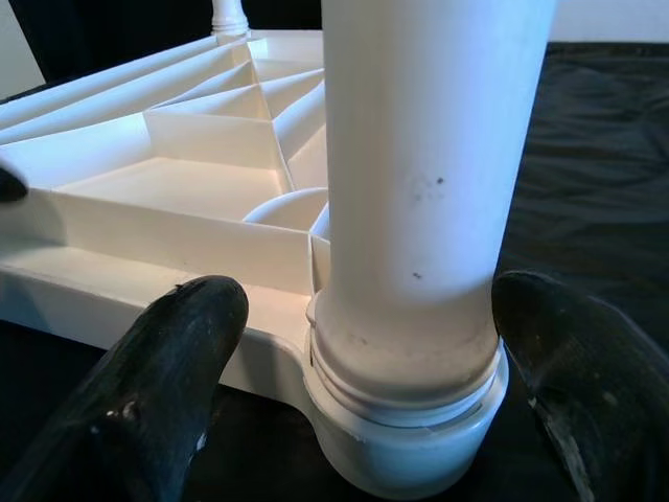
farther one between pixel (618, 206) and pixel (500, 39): Pixel (618, 206).
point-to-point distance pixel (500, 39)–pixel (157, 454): 82 millimetres.
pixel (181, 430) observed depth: 68 millimetres.
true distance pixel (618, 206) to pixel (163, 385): 268 millimetres.
